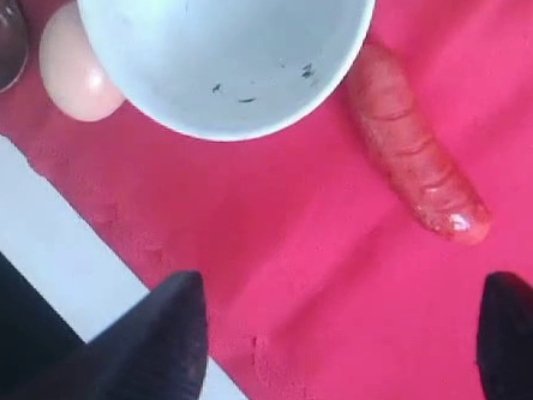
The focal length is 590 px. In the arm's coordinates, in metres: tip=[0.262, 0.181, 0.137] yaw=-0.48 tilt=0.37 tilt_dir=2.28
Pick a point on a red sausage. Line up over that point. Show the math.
Red sausage: at (427, 178)
Where the gripper would land: (447, 168)
Offset right in the image ≈ -0.007 m
Offset up in the image ≈ -0.004 m
Image right, in the arm's axes = (cos(yaw), sin(yaw)) = (cos(-0.48), sin(-0.48)) = (0.887, -0.462)
Image up, in the arm's axes = (-sin(yaw), cos(yaw)) = (0.462, 0.887)
Move = offset right · image right + offset up · image up = -0.007 · (0.887, -0.462) + (-0.004) · (0.462, 0.887) = (-0.008, 0.000) m
Target = tip + move = (0.262, 0.181) + (-0.008, 0.000) = (0.254, 0.181) m
Distance to move = √((-0.008)² + 0.000²) = 0.008 m
Lined up to begin with (within 0.02 m)? 0.008 < 0.02, so yes
